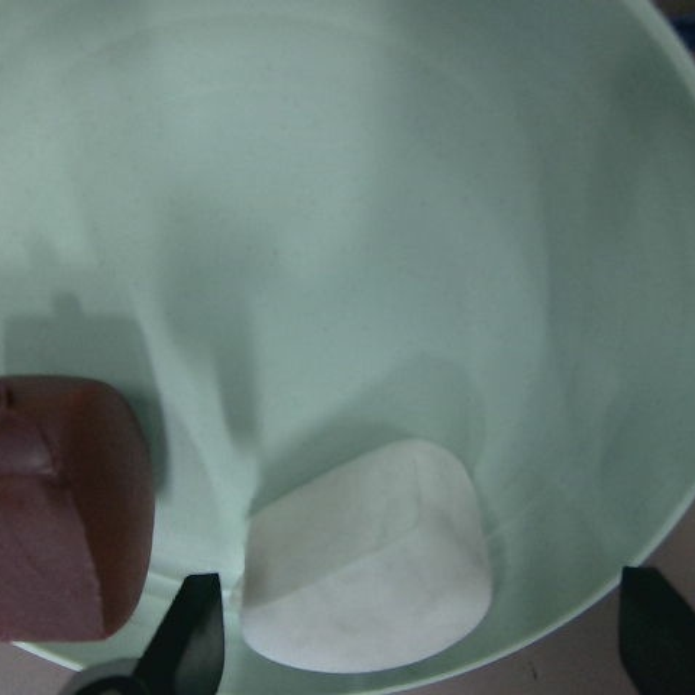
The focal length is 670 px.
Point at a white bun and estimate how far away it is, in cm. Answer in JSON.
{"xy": [369, 559], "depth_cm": 14.1}
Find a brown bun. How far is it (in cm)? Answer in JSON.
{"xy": [35, 508], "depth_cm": 12.6}
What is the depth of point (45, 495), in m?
0.125
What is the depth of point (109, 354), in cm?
15.6
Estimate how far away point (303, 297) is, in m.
0.151
